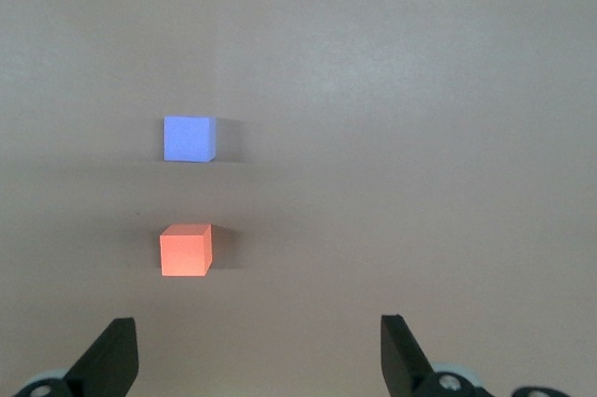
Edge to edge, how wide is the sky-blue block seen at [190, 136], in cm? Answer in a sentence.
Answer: The true width of the sky-blue block seen at [190, 136] is 6.7 cm.
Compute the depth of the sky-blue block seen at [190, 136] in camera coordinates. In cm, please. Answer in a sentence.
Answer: The distance between the camera and the sky-blue block seen at [190, 136] comes out to 55.6 cm.
